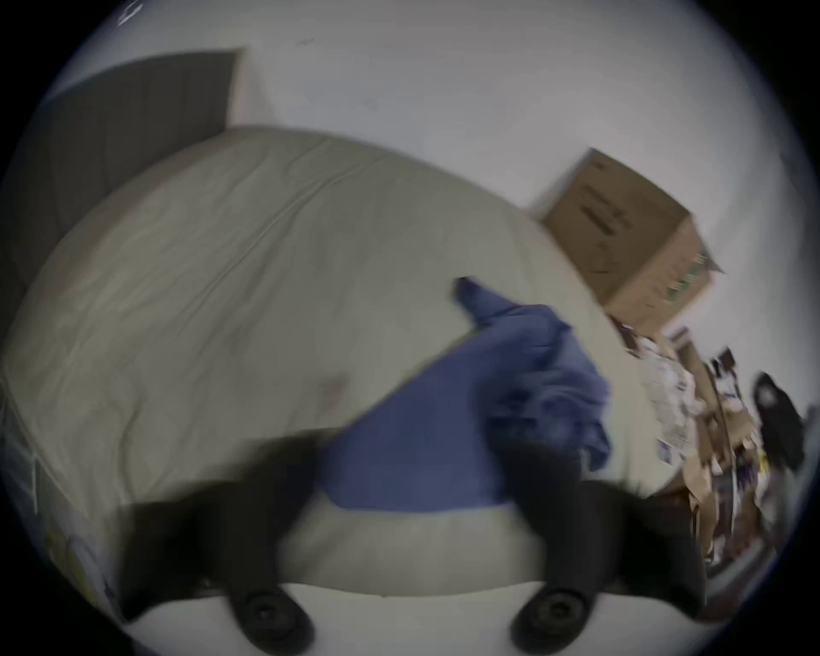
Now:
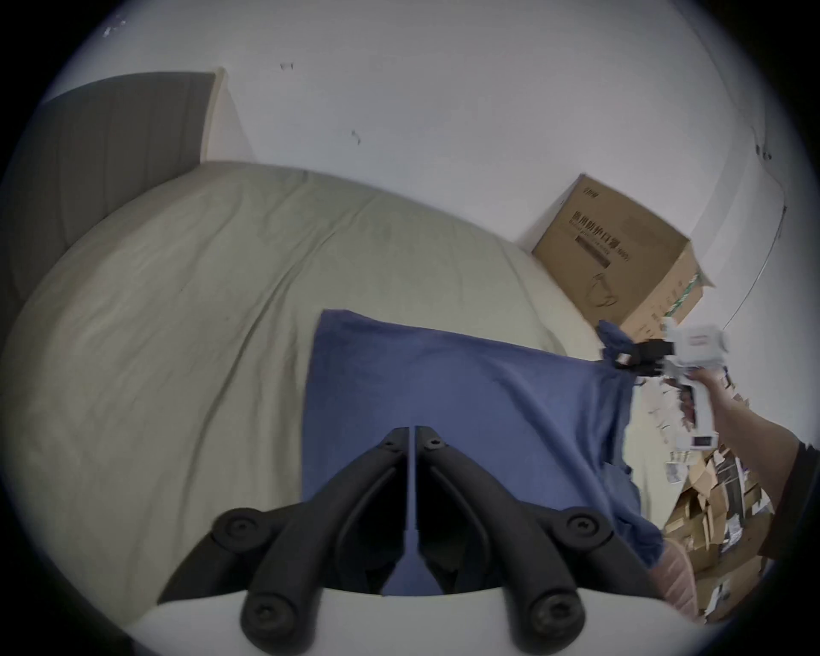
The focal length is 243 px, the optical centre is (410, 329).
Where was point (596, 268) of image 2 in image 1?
[599, 236]
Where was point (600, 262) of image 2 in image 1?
[603, 231]
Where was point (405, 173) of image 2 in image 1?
[418, 138]
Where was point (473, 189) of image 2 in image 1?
[483, 155]
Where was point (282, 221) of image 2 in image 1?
[302, 166]
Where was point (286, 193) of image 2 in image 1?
[307, 148]
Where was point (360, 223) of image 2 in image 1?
[368, 171]
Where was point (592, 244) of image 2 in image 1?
[597, 214]
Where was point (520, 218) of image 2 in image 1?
[529, 186]
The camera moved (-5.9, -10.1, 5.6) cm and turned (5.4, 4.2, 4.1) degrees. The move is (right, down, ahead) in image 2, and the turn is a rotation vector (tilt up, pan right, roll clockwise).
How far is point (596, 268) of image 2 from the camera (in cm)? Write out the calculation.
Match in image 1: (599, 236)
Lens distortion: too large to triangulate
Estimated depth: about 71.3 cm
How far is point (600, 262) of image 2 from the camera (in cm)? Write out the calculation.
Match in image 1: (603, 231)
Lens distortion: too large to triangulate
Estimated depth: about 69.8 cm
